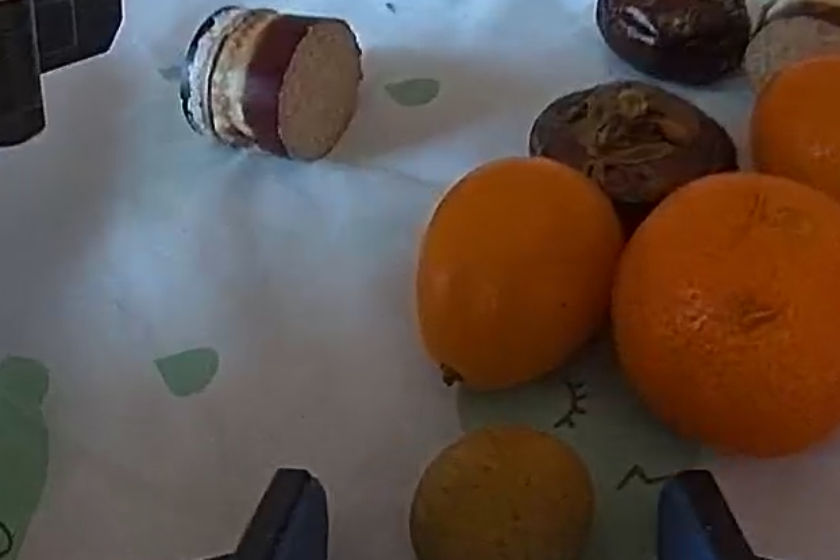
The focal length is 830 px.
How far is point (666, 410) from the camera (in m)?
0.122
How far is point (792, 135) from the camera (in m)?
0.151
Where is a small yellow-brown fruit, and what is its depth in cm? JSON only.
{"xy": [503, 506], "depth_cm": 11.1}
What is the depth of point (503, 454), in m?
0.116
